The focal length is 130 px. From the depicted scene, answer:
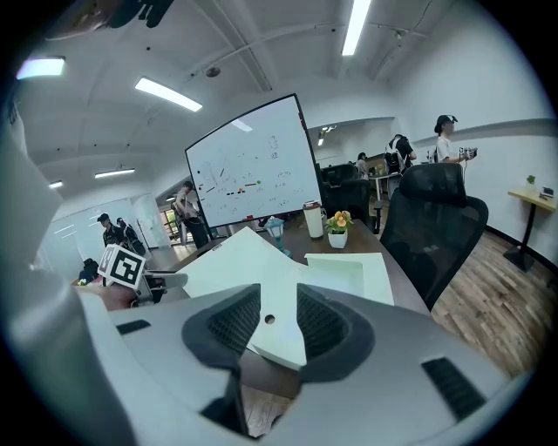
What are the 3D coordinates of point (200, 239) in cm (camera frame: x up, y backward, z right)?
(-36.9, -227.2, -147.0)

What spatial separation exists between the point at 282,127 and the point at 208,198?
0.94m

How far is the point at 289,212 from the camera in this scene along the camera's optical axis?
3.508 feet

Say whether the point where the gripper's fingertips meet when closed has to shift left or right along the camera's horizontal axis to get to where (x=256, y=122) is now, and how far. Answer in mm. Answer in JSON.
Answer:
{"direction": "left", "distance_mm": 166}

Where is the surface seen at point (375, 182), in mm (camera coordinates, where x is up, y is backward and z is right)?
(1203, -3521, 3049)

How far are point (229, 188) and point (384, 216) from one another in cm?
299.0

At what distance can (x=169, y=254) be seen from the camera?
3641mm

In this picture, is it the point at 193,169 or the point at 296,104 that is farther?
the point at 193,169

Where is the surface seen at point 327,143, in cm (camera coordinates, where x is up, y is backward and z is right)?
(242.2, -363.6, 152.6)

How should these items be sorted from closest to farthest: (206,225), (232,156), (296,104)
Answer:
1. (296,104)
2. (232,156)
3. (206,225)

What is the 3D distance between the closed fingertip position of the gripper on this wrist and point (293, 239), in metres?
0.62

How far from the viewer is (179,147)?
3045 millimetres

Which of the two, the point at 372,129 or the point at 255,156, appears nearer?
the point at 255,156

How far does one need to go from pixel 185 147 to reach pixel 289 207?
12.956 ft

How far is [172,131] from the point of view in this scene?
9.438 ft

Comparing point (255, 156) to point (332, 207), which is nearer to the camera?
point (255, 156)

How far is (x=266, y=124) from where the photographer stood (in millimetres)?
886

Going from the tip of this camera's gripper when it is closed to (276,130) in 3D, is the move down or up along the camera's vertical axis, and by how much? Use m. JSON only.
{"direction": "up", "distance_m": 0.739}

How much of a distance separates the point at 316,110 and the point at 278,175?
2674 mm

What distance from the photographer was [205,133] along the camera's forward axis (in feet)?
9.31

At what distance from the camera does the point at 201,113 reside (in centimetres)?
263.2

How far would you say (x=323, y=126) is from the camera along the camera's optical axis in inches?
99.50

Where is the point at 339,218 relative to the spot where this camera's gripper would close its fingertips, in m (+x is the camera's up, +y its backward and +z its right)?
(0.062, -0.372, 0.241)

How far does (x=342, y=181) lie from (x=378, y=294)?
0.98 m

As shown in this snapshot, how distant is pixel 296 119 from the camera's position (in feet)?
2.71

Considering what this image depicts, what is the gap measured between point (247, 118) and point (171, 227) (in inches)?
220.24

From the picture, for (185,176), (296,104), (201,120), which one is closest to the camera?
(296,104)
